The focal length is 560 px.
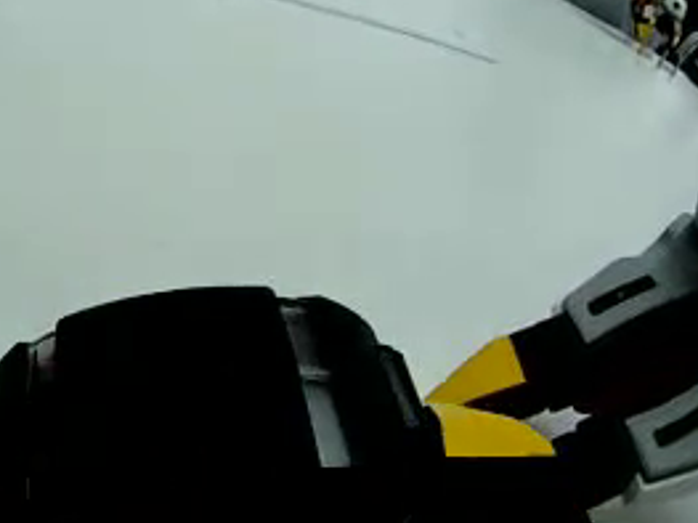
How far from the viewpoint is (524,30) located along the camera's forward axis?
0.726m

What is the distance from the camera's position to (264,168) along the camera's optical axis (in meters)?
0.256

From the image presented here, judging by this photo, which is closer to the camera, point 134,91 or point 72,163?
point 72,163

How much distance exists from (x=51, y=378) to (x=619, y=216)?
426 millimetres

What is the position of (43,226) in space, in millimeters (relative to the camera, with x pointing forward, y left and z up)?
(177, 106, 10)

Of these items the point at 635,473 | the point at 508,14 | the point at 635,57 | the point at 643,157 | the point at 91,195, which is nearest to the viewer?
the point at 635,473

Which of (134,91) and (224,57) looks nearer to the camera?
(134,91)

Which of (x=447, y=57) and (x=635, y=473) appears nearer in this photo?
(x=635, y=473)

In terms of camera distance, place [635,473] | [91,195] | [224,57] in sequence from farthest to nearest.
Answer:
[224,57], [91,195], [635,473]

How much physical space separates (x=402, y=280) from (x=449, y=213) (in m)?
0.071

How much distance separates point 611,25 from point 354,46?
1.236 meters

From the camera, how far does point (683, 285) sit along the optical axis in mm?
160

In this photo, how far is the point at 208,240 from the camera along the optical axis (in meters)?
0.211

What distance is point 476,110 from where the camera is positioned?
0.422 meters

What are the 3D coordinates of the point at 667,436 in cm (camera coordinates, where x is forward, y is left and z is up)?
(15.7, -10.6, -6.0)

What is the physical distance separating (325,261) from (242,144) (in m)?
0.075

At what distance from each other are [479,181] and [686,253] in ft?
0.599

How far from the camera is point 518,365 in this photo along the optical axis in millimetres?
183

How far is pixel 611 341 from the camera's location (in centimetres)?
16.6

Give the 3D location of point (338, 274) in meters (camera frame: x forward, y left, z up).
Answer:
(0.231, 0.004, -0.005)

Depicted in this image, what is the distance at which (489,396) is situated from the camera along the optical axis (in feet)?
0.597

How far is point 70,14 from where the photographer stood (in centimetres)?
27.4

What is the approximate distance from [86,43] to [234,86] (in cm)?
8.6
